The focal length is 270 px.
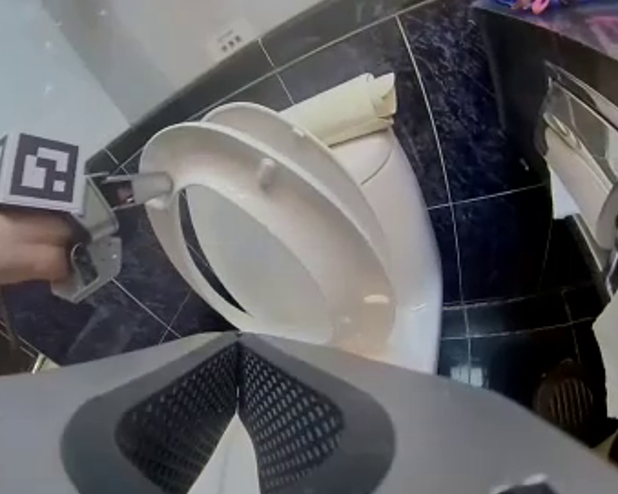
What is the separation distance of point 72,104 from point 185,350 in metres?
0.737

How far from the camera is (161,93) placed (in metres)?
0.515

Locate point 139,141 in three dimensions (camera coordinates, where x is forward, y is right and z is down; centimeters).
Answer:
(63.2, -46.9, -28.9)

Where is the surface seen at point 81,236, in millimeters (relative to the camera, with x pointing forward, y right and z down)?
(188, -195, -2)

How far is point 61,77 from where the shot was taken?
1.356 feet

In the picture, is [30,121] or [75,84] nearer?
[30,121]

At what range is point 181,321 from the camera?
749mm

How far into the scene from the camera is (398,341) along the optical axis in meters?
0.501

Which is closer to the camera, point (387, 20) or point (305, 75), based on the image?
point (387, 20)

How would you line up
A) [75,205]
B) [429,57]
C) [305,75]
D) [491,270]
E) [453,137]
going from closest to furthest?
1. [75,205]
2. [429,57]
3. [305,75]
4. [453,137]
5. [491,270]

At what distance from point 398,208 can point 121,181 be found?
0.397 meters

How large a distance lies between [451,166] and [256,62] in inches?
17.30

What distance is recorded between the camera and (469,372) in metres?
0.749

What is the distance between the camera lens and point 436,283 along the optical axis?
549 mm

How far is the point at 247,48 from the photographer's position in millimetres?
416

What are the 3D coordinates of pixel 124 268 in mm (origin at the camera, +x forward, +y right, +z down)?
(596, -453, 71)

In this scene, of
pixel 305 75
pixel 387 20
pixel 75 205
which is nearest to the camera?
pixel 75 205

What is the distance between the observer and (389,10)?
0.342m

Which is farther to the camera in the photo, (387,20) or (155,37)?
(155,37)

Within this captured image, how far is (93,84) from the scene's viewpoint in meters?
0.496

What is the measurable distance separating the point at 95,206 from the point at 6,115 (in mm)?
514

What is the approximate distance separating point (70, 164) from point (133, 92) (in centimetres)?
53.1

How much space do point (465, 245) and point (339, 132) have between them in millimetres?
473
